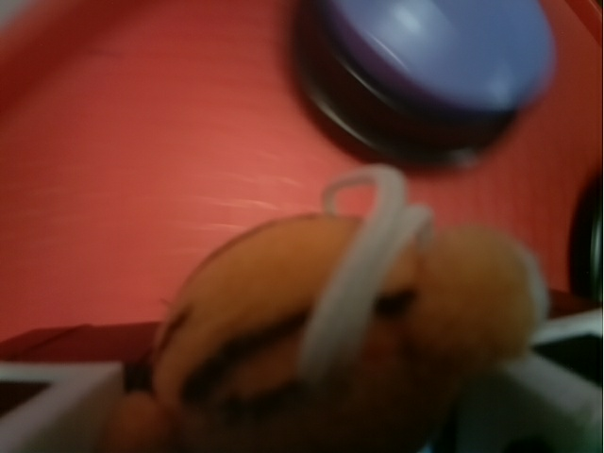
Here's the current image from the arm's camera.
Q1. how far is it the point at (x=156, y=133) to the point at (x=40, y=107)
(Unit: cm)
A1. 4.5

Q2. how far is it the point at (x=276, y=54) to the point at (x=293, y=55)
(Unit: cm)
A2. 0.7

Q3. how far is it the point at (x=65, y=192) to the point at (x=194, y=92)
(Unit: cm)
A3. 5.7

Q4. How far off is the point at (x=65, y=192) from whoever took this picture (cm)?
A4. 10.3

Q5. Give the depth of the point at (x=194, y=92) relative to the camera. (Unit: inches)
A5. 4.4

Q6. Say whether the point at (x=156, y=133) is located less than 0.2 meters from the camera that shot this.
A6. yep

